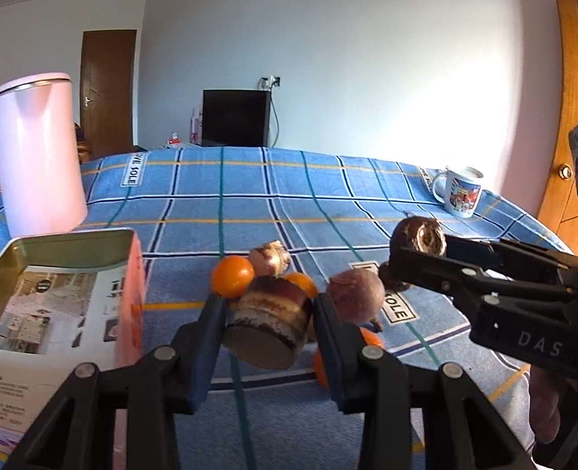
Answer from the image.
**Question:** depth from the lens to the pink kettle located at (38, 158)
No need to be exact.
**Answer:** Approximately 22 centimetres.

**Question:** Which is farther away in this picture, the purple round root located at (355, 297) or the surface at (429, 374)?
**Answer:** The purple round root located at (355, 297).

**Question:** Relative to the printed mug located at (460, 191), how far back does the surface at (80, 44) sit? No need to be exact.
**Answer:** Approximately 181 centimetres.

